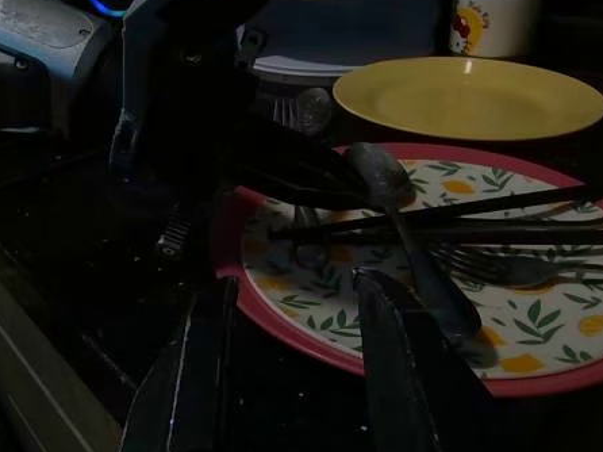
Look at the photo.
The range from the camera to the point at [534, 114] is 44.3 centimetres.
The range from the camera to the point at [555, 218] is 29.2 centimetres.
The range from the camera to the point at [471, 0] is 52.3 centimetres.
